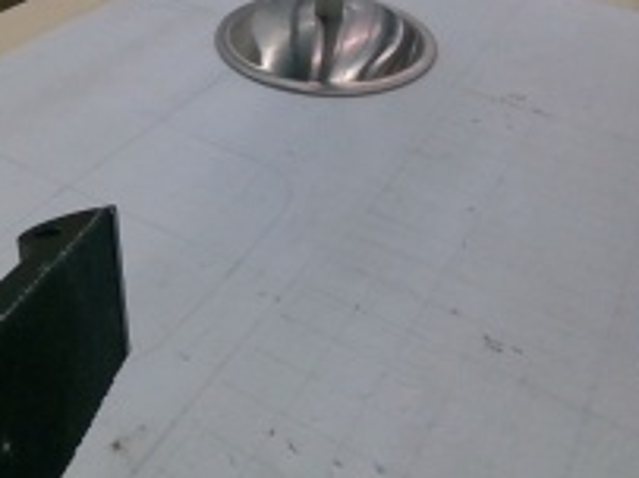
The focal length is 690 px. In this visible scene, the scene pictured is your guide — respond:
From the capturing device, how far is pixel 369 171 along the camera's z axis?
357mm

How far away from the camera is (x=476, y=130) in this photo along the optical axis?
0.393m

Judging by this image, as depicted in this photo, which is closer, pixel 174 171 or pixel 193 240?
pixel 193 240

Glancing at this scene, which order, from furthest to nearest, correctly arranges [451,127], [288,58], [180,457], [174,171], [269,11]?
[269,11], [288,58], [451,127], [174,171], [180,457]

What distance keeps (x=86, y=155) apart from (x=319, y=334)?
0.166 m

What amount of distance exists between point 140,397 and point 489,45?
0.348 metres

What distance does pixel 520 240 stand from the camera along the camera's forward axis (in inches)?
12.78

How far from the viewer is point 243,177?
348mm

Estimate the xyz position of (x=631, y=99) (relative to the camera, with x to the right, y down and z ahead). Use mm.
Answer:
(198, -89, 431)

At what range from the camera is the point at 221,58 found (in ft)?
1.439

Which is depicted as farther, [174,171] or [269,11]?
[269,11]

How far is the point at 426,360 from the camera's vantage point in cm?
26.9

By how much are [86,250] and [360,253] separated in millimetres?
229

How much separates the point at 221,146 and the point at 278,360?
145 millimetres

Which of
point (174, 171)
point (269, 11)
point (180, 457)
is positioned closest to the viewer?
point (180, 457)

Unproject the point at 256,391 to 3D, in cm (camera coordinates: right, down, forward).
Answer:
(-2.3, 5.6, 25.4)

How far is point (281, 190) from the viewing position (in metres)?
0.342

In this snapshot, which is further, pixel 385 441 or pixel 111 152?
pixel 111 152

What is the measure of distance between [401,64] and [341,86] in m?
0.050

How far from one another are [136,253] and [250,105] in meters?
0.133

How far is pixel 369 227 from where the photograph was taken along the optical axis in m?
0.325

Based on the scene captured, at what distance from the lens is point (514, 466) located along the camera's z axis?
0.238 m

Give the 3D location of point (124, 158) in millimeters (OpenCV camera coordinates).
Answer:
(-102, -42, 354)
